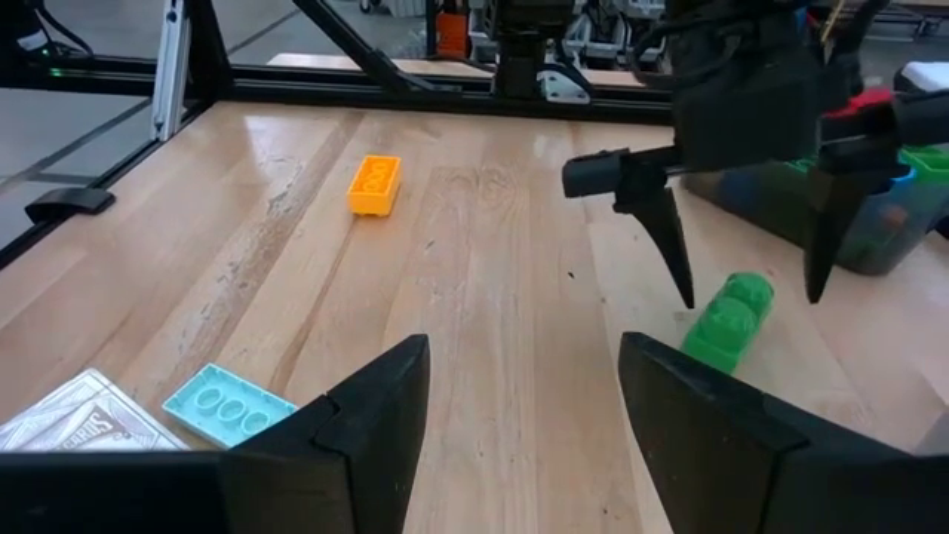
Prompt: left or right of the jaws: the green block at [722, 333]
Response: right

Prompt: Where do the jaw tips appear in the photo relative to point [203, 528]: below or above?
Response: above

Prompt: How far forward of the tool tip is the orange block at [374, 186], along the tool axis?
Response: 296 mm

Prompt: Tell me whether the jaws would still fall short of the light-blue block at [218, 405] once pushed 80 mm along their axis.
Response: yep

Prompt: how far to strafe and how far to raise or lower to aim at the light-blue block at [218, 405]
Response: left: 143 mm, down: 95 mm

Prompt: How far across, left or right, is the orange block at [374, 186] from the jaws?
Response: left: 95 mm

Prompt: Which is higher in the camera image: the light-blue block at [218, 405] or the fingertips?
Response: the fingertips

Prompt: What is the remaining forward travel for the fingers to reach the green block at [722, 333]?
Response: 145 mm

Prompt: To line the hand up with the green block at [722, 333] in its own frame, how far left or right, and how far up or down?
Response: right: 129 mm, down: 72 mm

